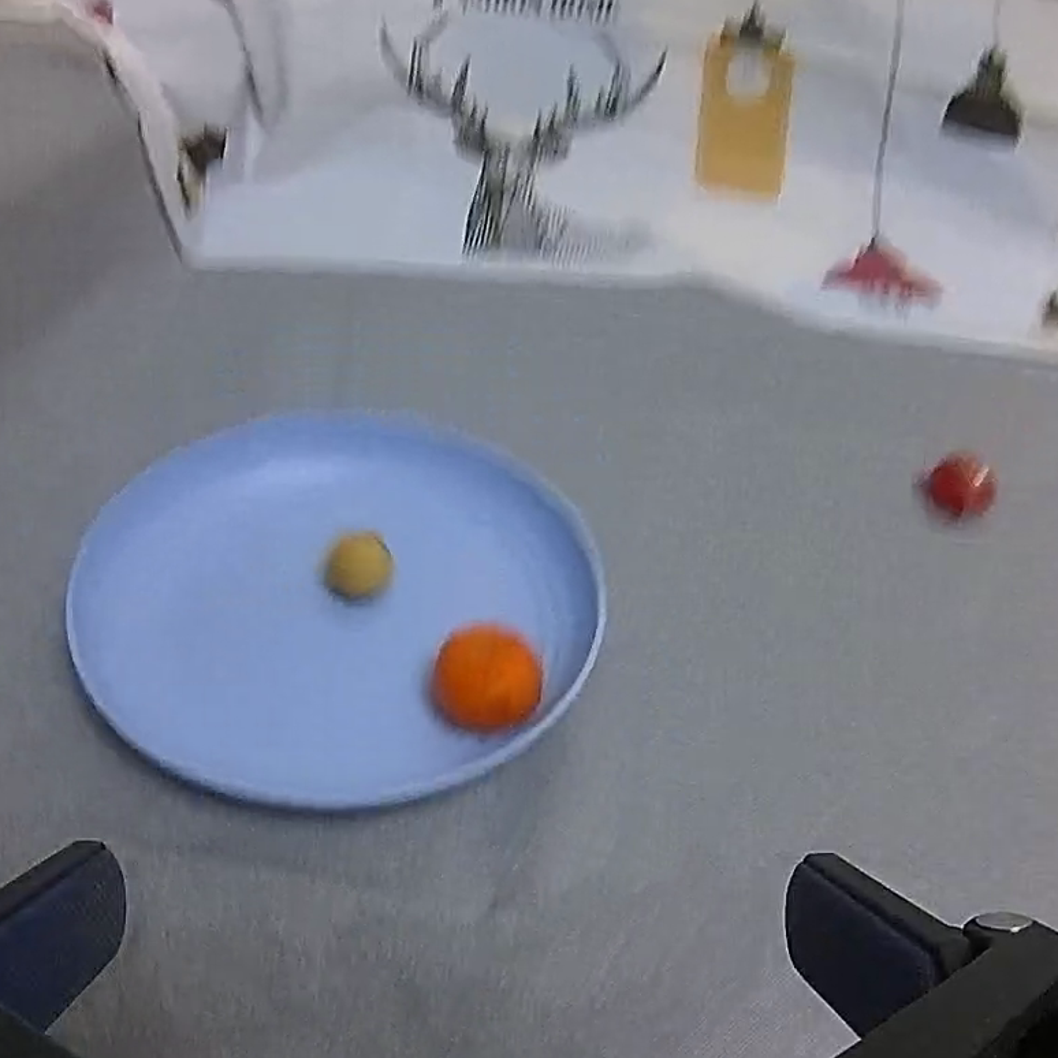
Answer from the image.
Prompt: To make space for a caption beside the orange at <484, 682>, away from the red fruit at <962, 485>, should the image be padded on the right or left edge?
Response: left

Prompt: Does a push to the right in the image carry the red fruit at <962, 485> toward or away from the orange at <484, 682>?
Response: away from

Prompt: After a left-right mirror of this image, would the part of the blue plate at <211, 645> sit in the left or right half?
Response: right

